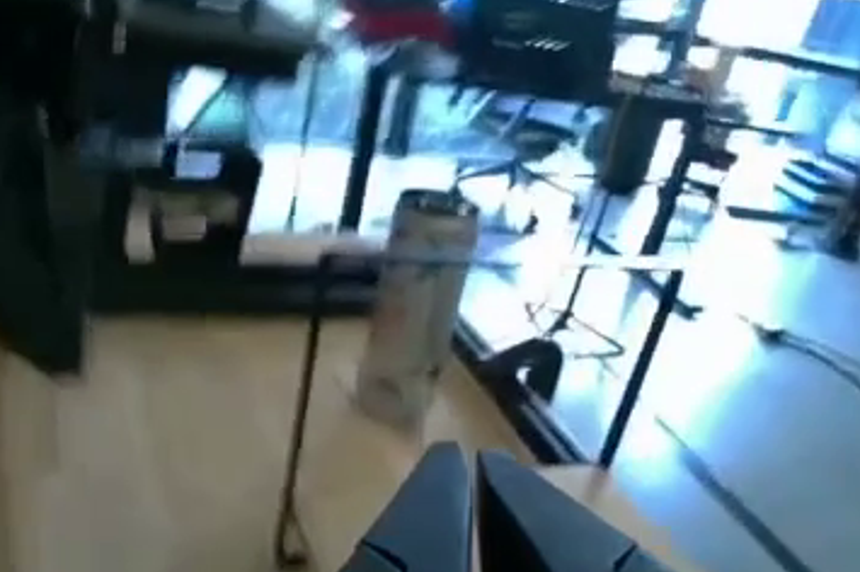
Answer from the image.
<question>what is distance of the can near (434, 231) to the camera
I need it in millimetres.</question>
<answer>486mm</answer>
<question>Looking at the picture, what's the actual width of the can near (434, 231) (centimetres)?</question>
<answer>5.3cm</answer>
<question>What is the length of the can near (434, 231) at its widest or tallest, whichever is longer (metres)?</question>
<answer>0.163m</answer>
